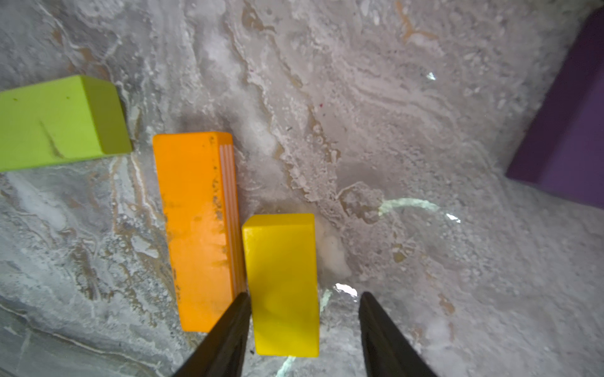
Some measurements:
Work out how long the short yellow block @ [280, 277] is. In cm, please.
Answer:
About 6.3 cm
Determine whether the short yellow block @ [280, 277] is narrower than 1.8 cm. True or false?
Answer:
False
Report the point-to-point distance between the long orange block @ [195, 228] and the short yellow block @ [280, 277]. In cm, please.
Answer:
About 4.1 cm
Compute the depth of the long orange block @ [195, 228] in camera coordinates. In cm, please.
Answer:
About 9.1 cm
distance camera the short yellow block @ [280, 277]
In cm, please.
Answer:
About 9.1 cm
